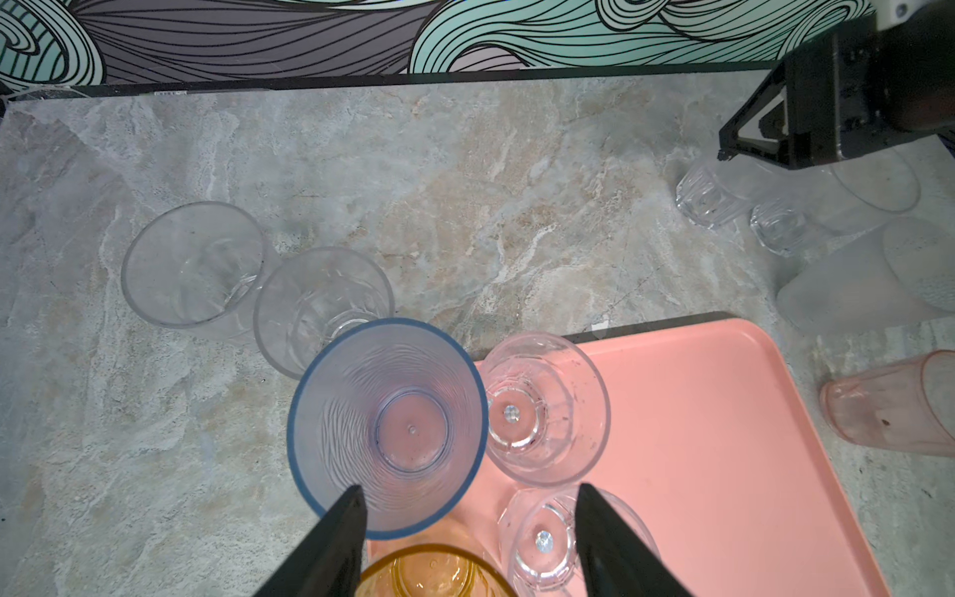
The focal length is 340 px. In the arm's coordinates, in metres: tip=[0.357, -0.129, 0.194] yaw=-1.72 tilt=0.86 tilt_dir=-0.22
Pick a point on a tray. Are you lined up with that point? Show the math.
Tray: pixel (714, 458)
Where the gripper would land if lowered vertically: (462, 480)
Offset right in the image: about 0.224 m
Offset up in the image: about 0.003 m
Image right, in the arm's axes = (cos(yaw), sin(yaw)) = (cos(-1.72), sin(-1.72)) = (-0.149, -0.989)
Image up, in the arm's axes = (-sin(yaw), cos(yaw)) = (0.989, -0.149)
Move = offset right * image right + offset up * image up = 0.224 * (-0.149, -0.989) + 0.003 * (0.989, -0.149) = (-0.030, -0.222) m
New position = tip + move = (0.357, -0.129) + (-0.030, -0.222) = (0.327, -0.351) m
Distance to move = sqrt((-0.030)^2 + (-0.222)^2) = 0.224 m
Lined up (within 0.02 m)? 0.224 >= 0.02, so no
